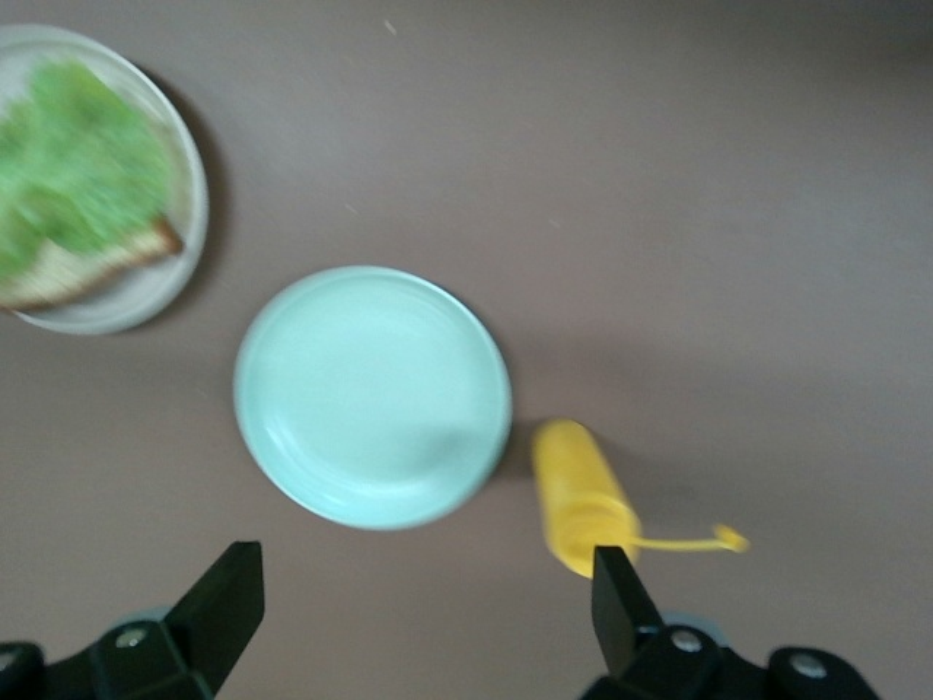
Query: From the jaws, how far left or right is the mint green plate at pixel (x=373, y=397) in centimetres? Return JSON. Use signs: + is right.
Result: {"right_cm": -6.0}
Query: From the jaws, how far left or right is the yellow squeeze bottle in centimetres? Return JSON. Positive means right.
Result: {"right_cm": 7.6}
Query: How far forward of the tool tip is the mint green plate, along the tool axis in centimetres? Return JSON.
Result: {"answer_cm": 27.1}
Query: camera to the yellow squeeze bottle distance pls
Give it in centimetres. Return JSON.
Result: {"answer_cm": 30.7}
